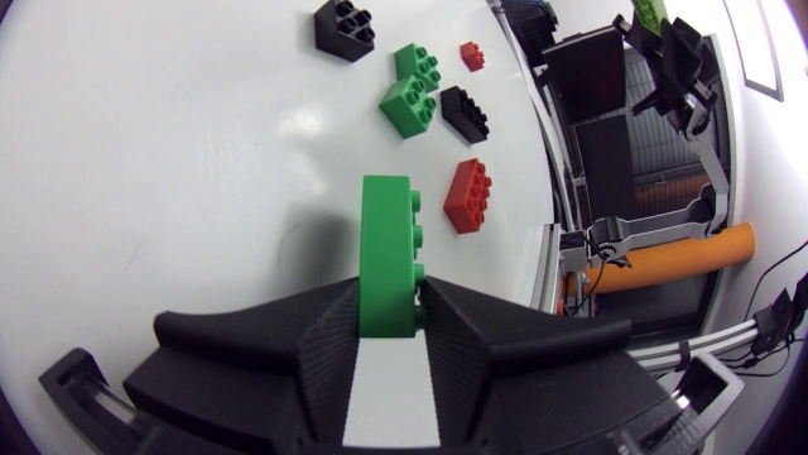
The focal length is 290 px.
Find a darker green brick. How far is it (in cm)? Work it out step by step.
Position in the image: (388, 253)
Endpoints: (360, 256), (415, 256)
Size in the image = 415 − 360 = 55 px
Physical size ≈ 2.1 cm
Distance = focal length × physical size ÷ size in the image = 290 × 2.1 ÷ 55 = 11.1 cm
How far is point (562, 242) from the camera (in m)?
0.512
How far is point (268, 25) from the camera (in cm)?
12.1
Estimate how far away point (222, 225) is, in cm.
9.6
